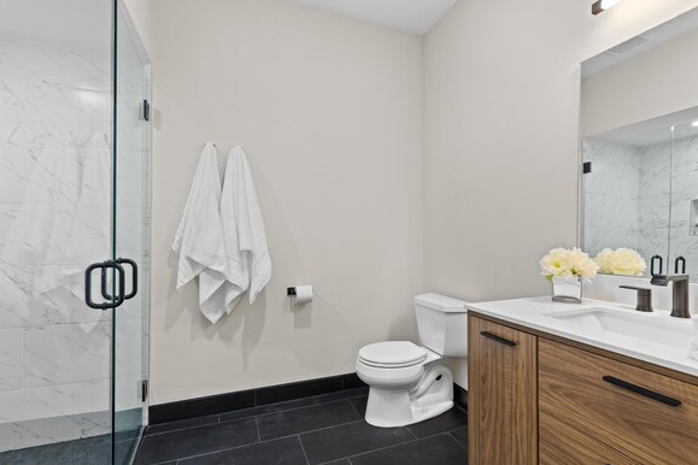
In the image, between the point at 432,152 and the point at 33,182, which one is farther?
the point at 432,152

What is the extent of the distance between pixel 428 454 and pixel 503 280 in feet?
3.30

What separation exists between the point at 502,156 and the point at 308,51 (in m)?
1.50

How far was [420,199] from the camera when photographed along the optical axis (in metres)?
2.78

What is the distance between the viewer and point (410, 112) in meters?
2.76

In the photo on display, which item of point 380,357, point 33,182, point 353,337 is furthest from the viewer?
point 353,337

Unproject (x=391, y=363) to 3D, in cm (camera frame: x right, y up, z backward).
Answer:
(24, -73, -195)

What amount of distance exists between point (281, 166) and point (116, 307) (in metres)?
1.30

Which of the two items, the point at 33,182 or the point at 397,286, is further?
the point at 397,286

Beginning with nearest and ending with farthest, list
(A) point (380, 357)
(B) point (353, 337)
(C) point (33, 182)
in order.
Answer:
(C) point (33, 182) → (A) point (380, 357) → (B) point (353, 337)

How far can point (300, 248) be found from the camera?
2436 mm

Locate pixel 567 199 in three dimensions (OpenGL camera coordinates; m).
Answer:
(1.03, 0.16, -1.63)

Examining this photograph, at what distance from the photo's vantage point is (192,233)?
2077 mm

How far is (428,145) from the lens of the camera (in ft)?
8.92

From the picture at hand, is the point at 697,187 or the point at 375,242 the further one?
the point at 375,242

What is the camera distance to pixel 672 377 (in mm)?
795

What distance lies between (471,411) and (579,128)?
1.34m

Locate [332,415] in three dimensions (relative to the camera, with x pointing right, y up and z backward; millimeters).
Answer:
(-103, -1138, -2180)

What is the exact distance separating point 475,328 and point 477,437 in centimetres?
44

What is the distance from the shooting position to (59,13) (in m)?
1.14

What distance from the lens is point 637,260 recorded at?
137 centimetres

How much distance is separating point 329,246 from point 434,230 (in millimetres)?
798

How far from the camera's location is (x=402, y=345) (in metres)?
2.24
